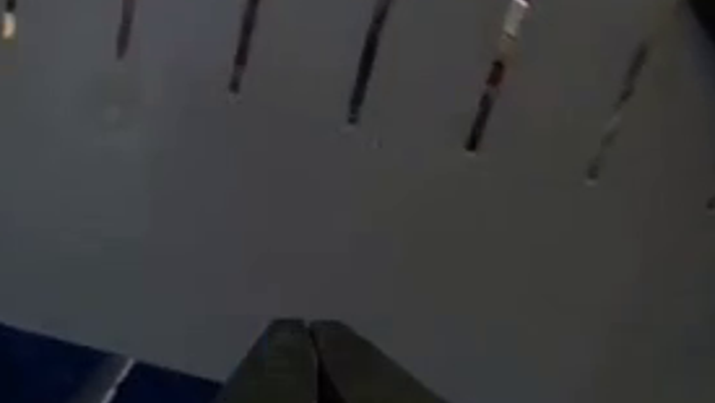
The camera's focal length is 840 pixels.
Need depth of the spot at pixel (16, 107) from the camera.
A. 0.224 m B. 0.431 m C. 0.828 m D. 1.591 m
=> A
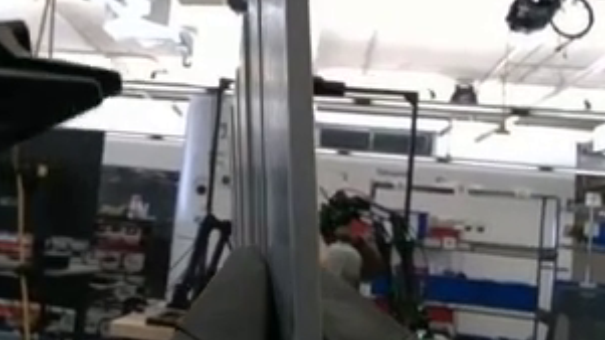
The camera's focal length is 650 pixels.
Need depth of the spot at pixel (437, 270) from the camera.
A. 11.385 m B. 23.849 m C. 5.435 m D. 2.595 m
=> C
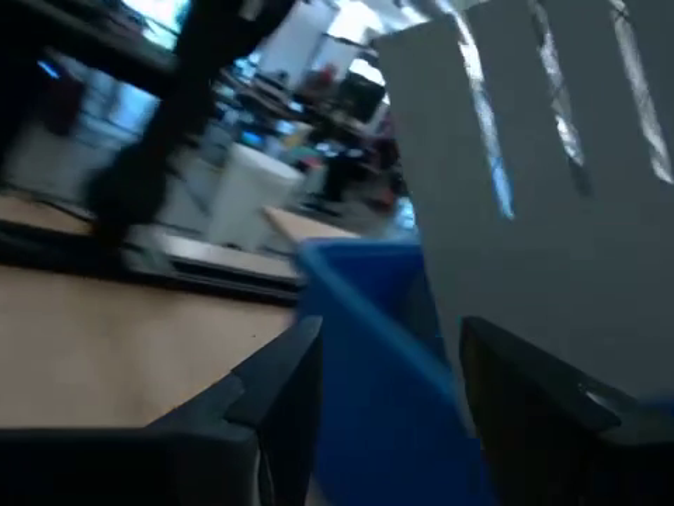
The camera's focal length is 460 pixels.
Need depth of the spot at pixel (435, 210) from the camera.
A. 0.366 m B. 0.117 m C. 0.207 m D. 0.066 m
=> C
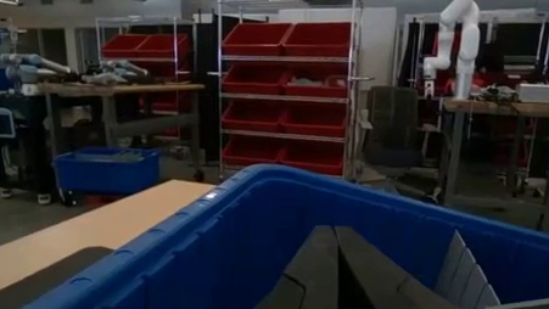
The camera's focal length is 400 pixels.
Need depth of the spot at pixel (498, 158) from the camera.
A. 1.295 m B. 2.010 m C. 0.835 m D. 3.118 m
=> D
